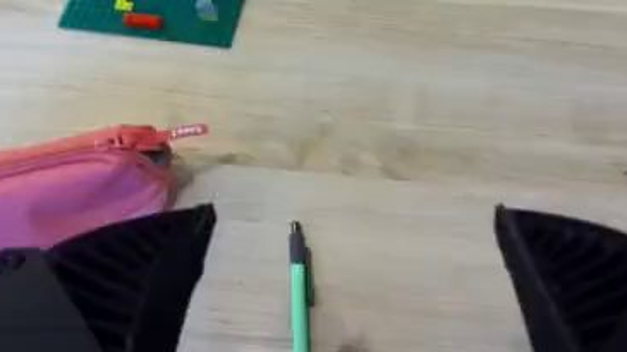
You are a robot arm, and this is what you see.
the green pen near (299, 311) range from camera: 0.44 meters
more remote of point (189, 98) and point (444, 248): point (189, 98)
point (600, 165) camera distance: 0.48 meters
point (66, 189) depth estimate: 0.43 meters
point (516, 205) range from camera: 0.47 meters
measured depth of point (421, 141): 0.50 meters
